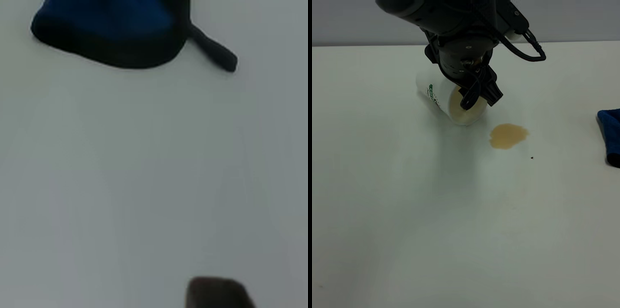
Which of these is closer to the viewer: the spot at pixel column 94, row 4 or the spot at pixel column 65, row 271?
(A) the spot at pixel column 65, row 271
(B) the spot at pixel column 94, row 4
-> A
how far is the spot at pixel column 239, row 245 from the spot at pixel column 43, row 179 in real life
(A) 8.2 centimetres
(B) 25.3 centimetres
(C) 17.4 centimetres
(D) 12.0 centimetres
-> D
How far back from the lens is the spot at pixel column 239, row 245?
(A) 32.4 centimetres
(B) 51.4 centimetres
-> B
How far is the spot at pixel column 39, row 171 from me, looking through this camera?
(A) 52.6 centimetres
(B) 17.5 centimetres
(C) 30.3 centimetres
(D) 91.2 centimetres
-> A
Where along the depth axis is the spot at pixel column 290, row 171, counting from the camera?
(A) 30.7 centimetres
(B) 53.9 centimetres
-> B
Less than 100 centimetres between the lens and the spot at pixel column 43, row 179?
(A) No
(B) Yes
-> B
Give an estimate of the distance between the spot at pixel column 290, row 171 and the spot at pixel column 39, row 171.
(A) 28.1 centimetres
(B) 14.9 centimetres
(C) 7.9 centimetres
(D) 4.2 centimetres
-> B
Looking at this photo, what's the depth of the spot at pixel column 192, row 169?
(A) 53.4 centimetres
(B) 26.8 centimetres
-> A
